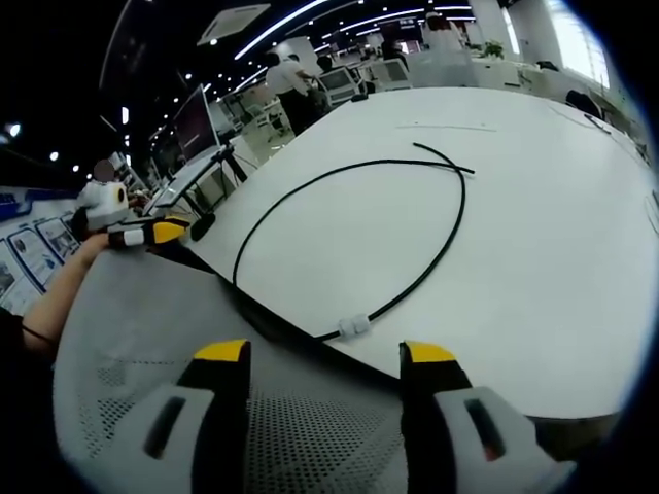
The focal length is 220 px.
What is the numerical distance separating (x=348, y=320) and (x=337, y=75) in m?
3.092

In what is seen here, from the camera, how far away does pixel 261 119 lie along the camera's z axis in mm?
4275

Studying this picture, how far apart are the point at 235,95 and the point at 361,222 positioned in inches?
239.98

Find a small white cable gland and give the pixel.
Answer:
[352, 325]

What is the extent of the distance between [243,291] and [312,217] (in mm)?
177

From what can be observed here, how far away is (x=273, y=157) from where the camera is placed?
2.436ft

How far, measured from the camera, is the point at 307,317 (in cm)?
25.8

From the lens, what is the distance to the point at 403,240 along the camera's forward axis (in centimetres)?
27.8

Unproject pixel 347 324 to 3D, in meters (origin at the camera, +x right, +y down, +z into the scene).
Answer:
(0.020, 0.083, 0.229)

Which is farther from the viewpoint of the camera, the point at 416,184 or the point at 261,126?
the point at 261,126

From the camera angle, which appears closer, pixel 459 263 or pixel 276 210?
pixel 459 263

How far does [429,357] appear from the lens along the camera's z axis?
0.287ft

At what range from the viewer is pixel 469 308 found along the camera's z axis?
0.611 feet

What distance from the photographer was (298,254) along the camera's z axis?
340 millimetres

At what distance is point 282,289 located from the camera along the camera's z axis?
30.4cm

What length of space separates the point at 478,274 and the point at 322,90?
3.328 metres

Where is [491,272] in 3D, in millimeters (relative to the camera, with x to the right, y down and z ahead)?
(184, 26, 196)
